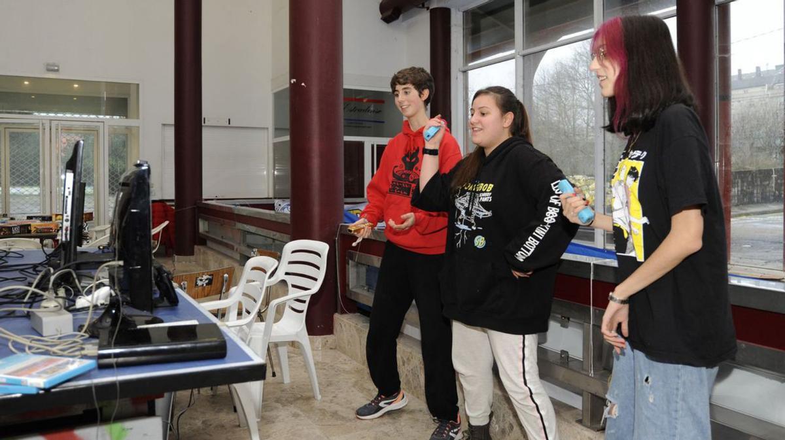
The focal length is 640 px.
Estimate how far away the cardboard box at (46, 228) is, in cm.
592.2
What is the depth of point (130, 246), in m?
1.62
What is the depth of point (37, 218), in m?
7.02
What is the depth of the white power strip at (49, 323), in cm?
167.4
